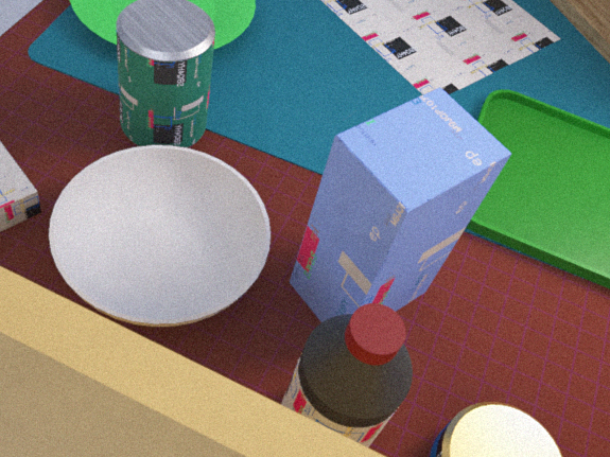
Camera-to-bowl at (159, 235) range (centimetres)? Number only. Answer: 55
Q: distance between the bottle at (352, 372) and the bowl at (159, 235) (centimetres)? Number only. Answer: 23
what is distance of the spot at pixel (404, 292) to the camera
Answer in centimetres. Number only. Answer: 52
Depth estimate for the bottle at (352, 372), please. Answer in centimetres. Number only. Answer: 38
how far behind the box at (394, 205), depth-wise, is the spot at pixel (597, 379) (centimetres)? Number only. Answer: 15
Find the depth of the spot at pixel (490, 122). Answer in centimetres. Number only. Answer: 69
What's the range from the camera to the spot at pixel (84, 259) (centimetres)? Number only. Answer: 51
